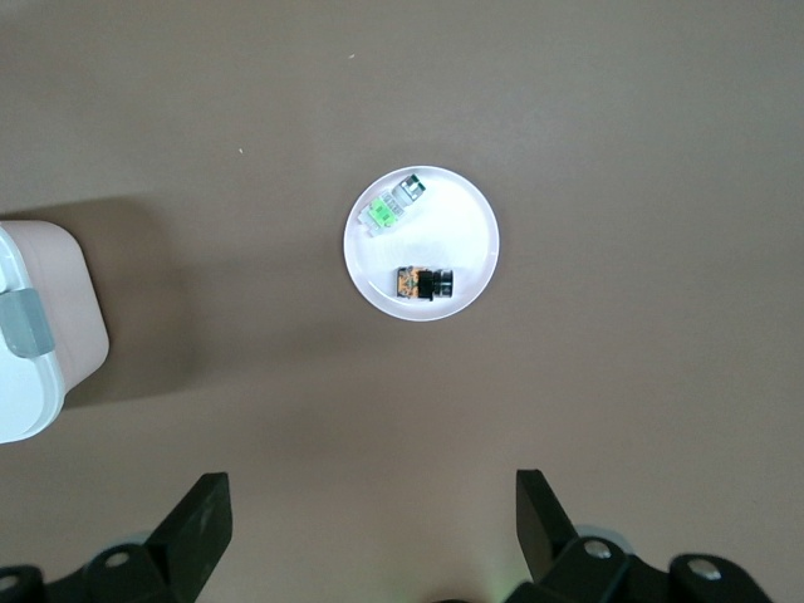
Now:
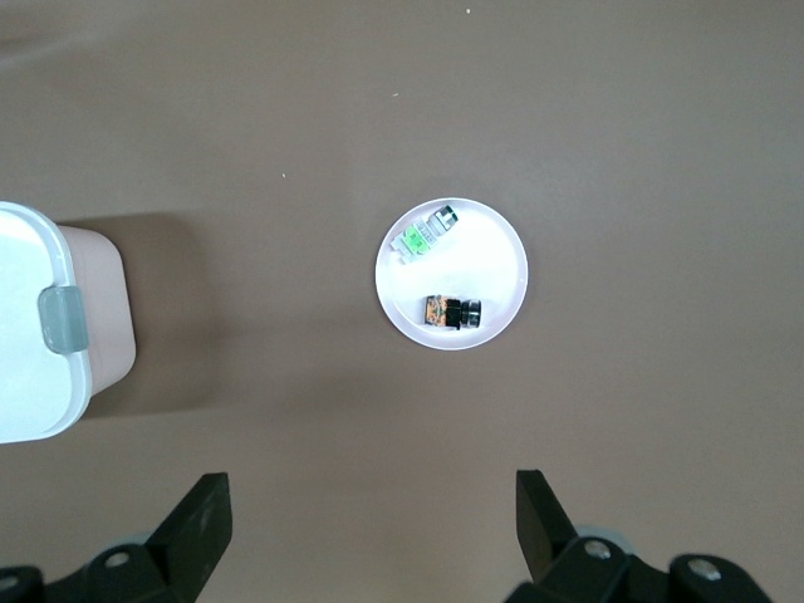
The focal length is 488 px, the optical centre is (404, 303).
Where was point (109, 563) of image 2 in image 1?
on the gripper
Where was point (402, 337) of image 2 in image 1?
[376, 310]
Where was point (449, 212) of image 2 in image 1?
[415, 182]
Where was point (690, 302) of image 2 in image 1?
[662, 259]
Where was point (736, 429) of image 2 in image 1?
[706, 378]
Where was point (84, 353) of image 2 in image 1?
[52, 354]
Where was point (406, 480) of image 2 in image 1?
[389, 446]
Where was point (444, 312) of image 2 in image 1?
[415, 284]
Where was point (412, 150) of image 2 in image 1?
[374, 115]
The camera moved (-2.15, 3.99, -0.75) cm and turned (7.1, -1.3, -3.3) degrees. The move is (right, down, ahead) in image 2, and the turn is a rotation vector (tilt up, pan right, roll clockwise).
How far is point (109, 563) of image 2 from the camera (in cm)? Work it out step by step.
Same point in image 1: it moves with the camera, so can't triangulate
Depth ≈ 10.1 cm
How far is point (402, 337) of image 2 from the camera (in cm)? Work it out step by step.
Same point in image 1: (376, 310)
Lens distortion: small
Without the rotation = (376, 310) rotated by (-7.1, 1.3, 3.3) degrees = (385, 370)
Shift in y = 370 - 337 = 33 px
Pixels from centre = 370 - 303 = 67 px
Depth = (focal length · move down - pixels from centre · move ahead) / shift = (488 · 3.99 - 67 · (-0.75)) / 33 = (1947.12 - (-50.25)) / 33 = 1997.37 / 33 = 60.5 cm
